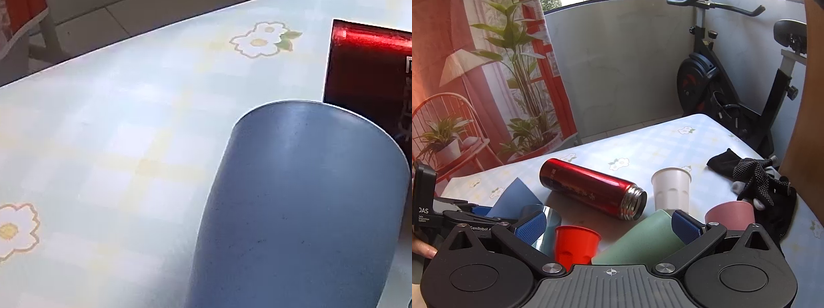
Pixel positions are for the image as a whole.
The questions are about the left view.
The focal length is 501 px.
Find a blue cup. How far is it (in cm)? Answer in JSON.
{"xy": [288, 265], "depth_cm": 13.0}
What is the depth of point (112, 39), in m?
1.11
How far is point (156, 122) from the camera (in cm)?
25.9
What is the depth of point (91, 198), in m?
0.23
